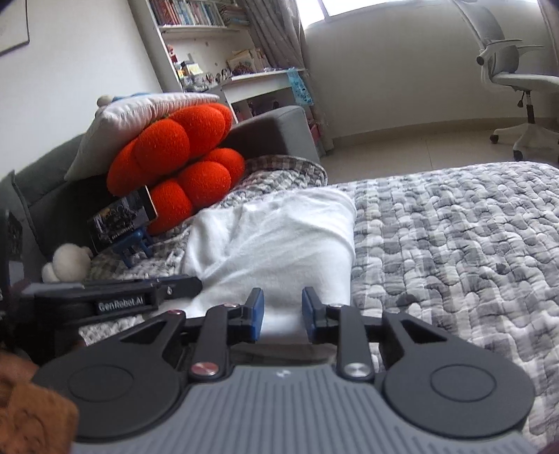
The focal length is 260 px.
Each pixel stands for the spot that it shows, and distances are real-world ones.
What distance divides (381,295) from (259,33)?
2214 millimetres

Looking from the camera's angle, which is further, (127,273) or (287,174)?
(287,174)

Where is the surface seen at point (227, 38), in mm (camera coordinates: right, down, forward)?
(-441, -1579, 1662)

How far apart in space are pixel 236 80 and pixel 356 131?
1234 mm

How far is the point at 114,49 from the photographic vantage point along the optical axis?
0.88 metres

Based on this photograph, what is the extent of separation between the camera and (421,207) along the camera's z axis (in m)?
0.26

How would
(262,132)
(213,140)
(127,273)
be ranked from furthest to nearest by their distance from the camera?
(262,132) > (213,140) > (127,273)

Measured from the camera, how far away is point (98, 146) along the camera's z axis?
48.2 centimetres

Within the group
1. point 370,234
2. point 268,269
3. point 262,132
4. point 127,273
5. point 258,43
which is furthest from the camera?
point 258,43

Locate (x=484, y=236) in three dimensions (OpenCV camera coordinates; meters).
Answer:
(0.186, 0.005, 0.184)

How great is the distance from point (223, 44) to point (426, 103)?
1663 millimetres

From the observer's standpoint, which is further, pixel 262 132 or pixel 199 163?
pixel 262 132

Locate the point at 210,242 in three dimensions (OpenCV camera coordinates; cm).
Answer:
(-7.3, 1.1, 26.2)

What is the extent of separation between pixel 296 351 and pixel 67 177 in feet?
2.76

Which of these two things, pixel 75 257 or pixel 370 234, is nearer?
pixel 370 234

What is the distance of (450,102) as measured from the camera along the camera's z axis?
149.1cm

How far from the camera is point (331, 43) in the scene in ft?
5.36

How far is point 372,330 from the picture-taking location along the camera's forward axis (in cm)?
8.2

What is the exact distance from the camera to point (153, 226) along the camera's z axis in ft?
1.65

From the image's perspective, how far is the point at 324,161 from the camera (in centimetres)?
194.3

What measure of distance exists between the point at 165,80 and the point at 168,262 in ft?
4.17

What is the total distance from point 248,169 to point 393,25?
176.8 centimetres

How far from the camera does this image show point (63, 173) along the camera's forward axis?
610mm
